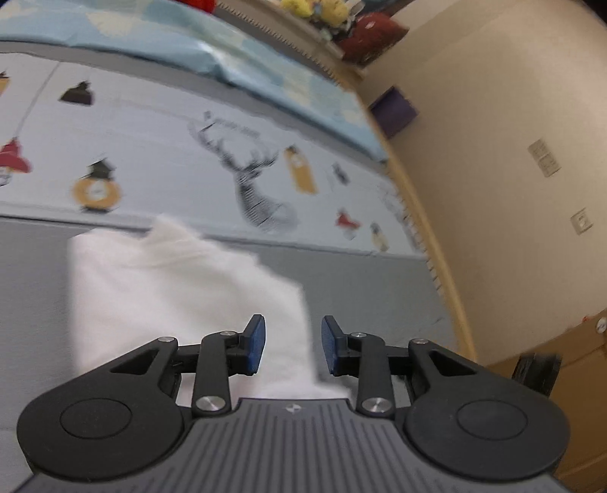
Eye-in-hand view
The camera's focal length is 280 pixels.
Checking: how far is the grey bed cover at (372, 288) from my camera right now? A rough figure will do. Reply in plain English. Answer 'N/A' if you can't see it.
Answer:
The grey bed cover at (372, 288) sits about 54 cm away.
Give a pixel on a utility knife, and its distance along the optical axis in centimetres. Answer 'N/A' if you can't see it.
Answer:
N/A
